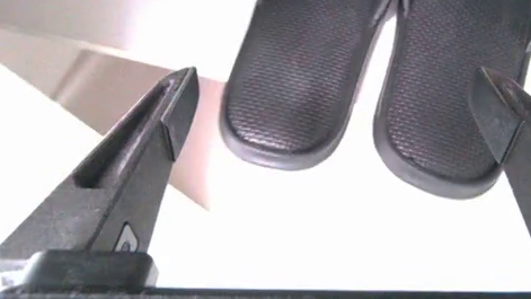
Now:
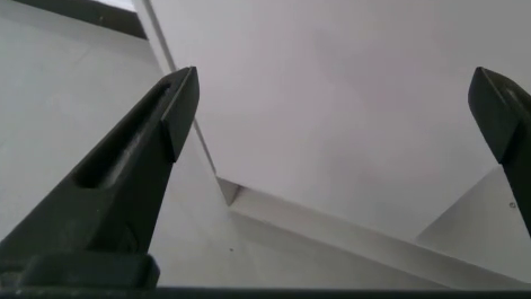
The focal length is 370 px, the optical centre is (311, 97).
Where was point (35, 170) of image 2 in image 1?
out of view
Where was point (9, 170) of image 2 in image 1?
out of view
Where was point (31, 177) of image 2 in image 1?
out of view
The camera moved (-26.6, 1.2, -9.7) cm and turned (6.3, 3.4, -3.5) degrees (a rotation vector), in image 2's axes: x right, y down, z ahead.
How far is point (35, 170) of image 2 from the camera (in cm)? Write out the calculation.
In image 1: out of view, so can't triangulate
Depth ≈ 67.3 cm
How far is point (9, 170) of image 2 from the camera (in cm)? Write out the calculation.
In image 1: out of view, so can't triangulate
Depth ≈ 67.4 cm
